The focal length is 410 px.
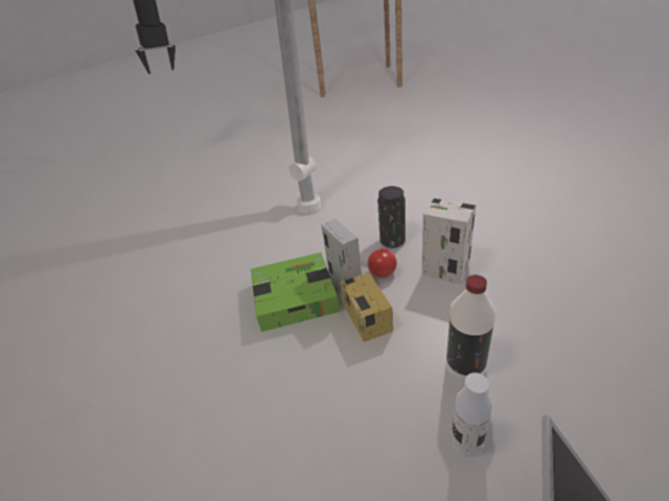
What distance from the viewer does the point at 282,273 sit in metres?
0.924

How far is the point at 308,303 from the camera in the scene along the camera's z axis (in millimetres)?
842

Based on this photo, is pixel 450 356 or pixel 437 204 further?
pixel 437 204

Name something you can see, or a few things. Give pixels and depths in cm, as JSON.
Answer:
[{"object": "jar", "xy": [391, 216], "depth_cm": 96.5}, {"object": "box", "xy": [341, 253], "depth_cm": 82.4}, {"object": "bottle", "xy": [471, 415], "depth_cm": 55.0}]

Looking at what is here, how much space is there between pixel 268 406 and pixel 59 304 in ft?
2.099

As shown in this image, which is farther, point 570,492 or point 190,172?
point 190,172

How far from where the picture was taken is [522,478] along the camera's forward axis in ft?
1.915

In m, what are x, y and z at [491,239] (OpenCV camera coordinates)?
(0.386, -0.027, 1.013)

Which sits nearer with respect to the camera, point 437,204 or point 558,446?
point 558,446

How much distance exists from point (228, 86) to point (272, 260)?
1.731 metres

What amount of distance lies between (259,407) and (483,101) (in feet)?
5.136

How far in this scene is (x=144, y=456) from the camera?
67.3cm

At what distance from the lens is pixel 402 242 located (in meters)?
1.023

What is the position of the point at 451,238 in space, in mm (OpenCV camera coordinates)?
(238, -25, 842)

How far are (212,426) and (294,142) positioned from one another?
0.700 m

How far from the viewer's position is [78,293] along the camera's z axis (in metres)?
1.028

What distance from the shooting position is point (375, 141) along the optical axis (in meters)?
1.550

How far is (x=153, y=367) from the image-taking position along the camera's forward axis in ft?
2.676
